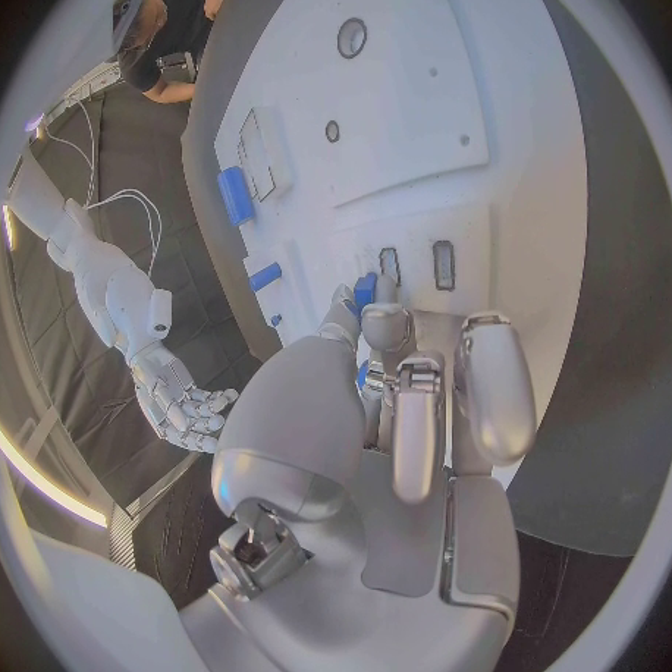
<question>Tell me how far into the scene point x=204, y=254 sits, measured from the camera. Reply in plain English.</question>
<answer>I'd estimate 35.5 inches.</answer>
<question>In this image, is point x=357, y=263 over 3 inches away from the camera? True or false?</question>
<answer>true</answer>
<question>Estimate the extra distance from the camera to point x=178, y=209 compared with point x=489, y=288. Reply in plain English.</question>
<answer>25.3 inches.</answer>
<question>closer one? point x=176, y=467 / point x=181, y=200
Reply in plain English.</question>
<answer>The nearer one is point x=181, y=200.</answer>
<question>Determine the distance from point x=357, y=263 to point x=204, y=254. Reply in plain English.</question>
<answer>Just about 42.5 inches.</answer>
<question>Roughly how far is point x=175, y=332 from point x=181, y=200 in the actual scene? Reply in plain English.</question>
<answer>Estimated: 21.0 inches.</answer>
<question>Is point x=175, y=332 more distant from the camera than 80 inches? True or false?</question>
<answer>false</answer>
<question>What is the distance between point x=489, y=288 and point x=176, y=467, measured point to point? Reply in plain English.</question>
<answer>approx 58.1 inches</answer>
